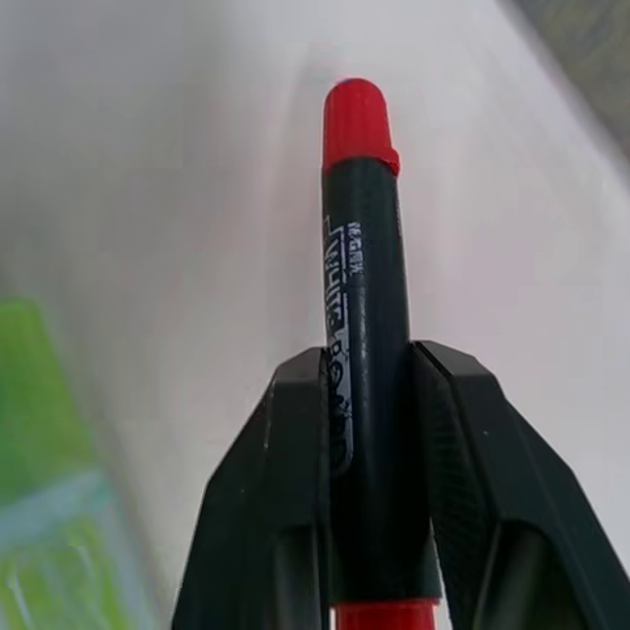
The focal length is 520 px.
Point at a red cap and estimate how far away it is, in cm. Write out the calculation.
Location: (357, 131)
Opposite edges: (324, 125), (388, 127)
Size in pixels = √((388 − 324)² + (127 − 125)²) = 64 px
Physical size ≈ 1.4 cm
Depth = focal length × physical size ÷ size in pixels = 520 × 1.4 ÷ 64 = 11.4 cm
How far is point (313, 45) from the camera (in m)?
0.161
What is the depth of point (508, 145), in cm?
18.6
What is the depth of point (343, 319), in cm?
9.5
